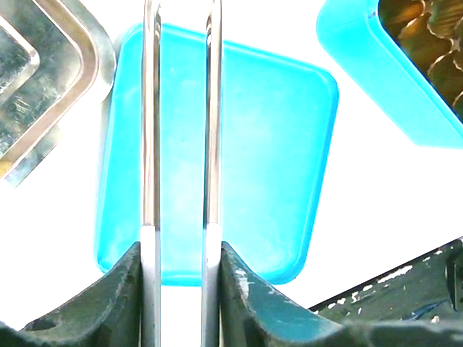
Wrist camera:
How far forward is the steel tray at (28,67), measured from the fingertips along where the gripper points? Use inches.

5.3 inches

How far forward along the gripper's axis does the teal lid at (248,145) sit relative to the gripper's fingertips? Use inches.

5.6 inches

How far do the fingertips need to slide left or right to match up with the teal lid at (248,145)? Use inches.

Right by 2.1 inches

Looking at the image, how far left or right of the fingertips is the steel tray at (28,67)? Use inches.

Left by 3.8 inches

